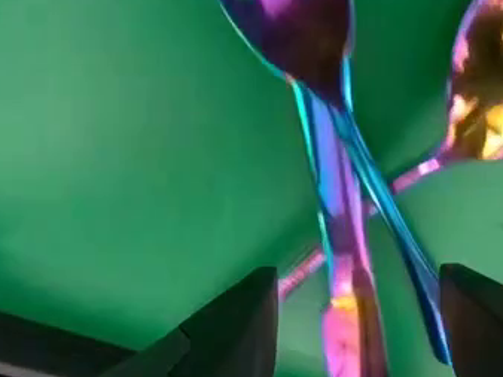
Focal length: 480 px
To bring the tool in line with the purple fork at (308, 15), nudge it left.
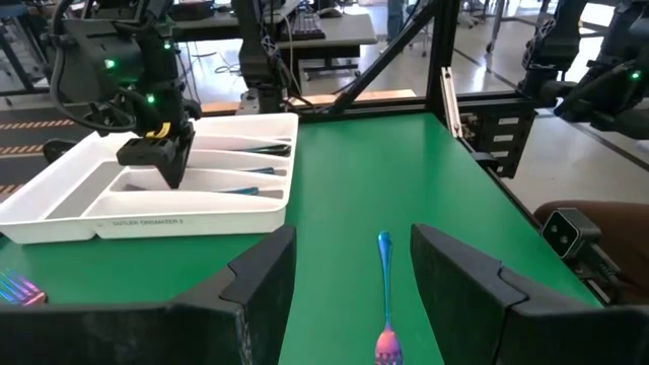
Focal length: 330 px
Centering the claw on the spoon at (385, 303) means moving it 51 millimeters right and 178 millimeters down.
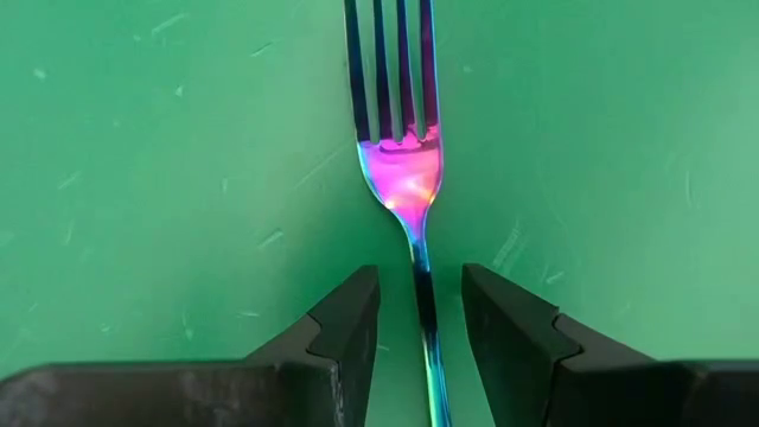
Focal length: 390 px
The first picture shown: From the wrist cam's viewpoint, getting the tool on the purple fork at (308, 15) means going up.
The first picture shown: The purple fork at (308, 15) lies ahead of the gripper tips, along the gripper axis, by 16 millimeters.
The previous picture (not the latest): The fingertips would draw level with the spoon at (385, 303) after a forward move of 185 millimeters.
